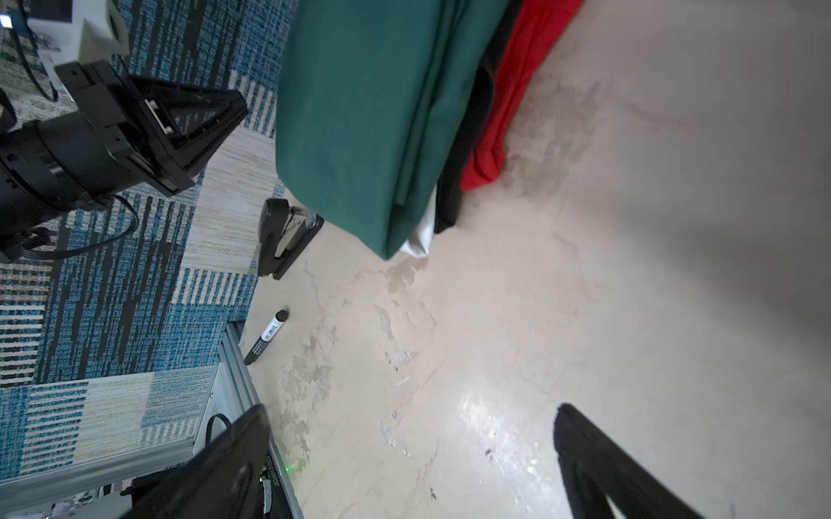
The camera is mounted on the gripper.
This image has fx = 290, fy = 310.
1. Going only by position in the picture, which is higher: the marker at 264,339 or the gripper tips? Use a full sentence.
The marker at 264,339 is higher in the picture.
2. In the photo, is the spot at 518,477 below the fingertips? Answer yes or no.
Yes.
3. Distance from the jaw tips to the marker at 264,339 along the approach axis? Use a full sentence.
Looking down the gripper's axis, the fingertips are behind the marker at 264,339 by 28.7 cm.
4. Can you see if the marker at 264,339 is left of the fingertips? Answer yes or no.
yes
